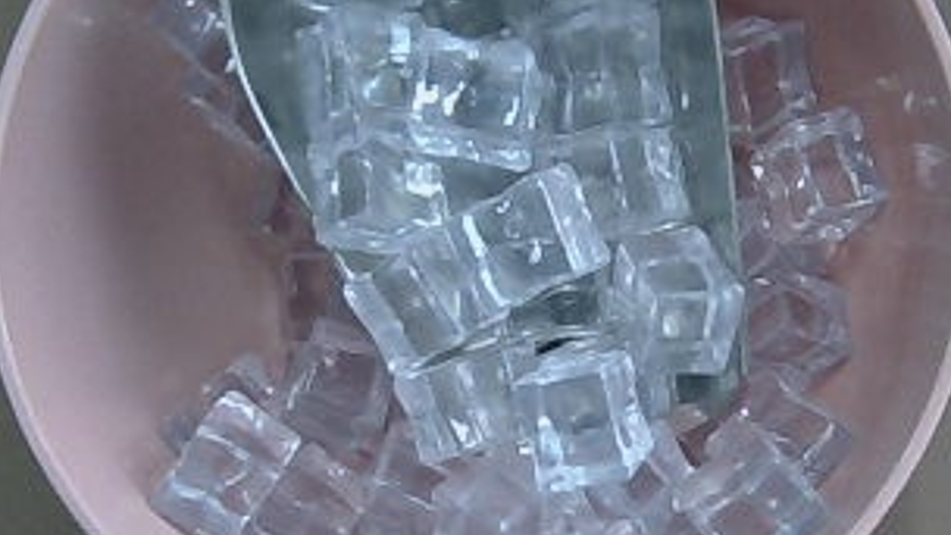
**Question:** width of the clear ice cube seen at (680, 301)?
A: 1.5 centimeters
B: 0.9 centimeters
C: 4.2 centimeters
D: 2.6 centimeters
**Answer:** D

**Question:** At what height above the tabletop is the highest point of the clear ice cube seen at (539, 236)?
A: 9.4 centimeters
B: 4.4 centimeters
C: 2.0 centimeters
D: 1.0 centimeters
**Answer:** A

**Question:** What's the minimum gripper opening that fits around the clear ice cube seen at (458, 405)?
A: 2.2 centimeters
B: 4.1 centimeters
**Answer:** A

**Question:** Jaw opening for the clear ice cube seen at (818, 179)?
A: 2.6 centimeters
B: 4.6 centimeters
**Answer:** A

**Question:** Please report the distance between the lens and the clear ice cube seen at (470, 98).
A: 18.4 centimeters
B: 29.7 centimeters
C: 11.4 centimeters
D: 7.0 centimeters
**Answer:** B

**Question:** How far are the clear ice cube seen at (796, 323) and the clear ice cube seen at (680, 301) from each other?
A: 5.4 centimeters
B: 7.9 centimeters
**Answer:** A

